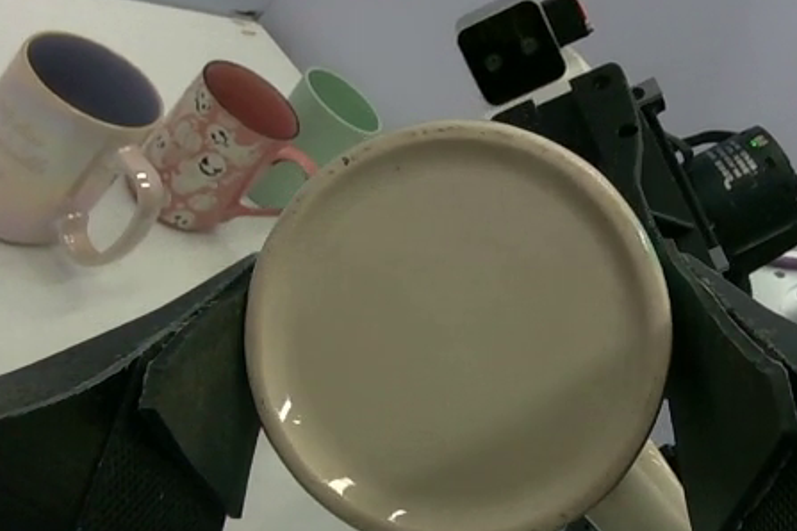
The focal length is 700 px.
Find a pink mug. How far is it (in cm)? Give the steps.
Position in the image: (232, 125)
Edges: (169, 223), (281, 94)
Span in pixels = √((281 − 169)² + (223 − 94)²) = 171 px
Physical span ≈ 13.6 cm
Distance from the camera = focal length × physical span / span in pixels = 700 × 13.6 / 171 = 55.7 cm
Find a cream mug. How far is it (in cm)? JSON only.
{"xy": [61, 125], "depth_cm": 39.4}
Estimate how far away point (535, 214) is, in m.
0.121
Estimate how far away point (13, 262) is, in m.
0.429
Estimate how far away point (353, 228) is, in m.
0.120
